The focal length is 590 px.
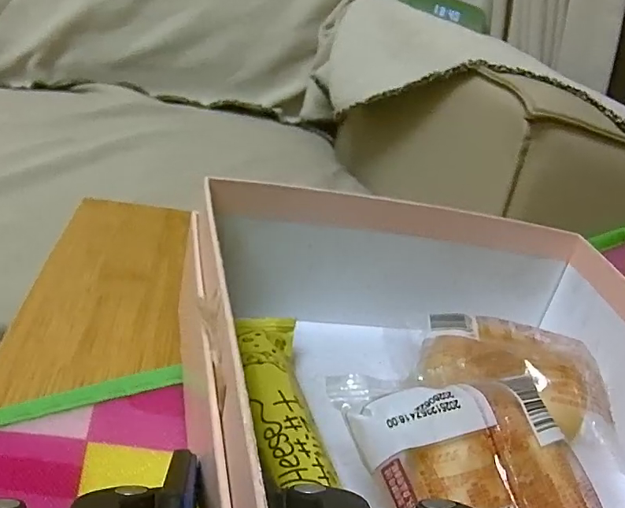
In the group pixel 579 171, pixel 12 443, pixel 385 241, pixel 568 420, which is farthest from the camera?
pixel 579 171

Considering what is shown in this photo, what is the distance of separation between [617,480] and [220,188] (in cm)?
20.2

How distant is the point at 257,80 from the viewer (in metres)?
0.92

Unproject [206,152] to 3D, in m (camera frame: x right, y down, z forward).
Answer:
(-0.122, -0.121, 0.682)

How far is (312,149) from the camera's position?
2.710 ft

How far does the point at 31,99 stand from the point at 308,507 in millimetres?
786

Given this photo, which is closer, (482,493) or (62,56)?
(482,493)

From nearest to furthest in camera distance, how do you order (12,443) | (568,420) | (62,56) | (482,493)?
(482,493)
(12,443)
(568,420)
(62,56)

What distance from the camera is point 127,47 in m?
0.87

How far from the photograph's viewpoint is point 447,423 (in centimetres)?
16.6

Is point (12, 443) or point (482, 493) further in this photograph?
point (12, 443)

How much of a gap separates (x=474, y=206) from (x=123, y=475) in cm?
36.1

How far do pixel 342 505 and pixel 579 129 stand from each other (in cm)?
38.5

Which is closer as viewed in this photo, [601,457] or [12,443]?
[12,443]

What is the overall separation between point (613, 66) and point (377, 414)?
0.78m

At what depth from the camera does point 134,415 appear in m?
0.20

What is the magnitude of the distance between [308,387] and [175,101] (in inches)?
30.28

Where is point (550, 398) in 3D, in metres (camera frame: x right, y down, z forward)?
(0.089, 0.050, 0.201)

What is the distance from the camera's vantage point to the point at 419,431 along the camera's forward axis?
0.541 feet

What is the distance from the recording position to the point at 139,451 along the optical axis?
18.5 cm

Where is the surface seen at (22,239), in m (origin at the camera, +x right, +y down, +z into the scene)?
(-0.233, -0.016, 0.439)

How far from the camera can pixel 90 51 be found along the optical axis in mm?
858

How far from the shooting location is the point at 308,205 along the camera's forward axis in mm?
237
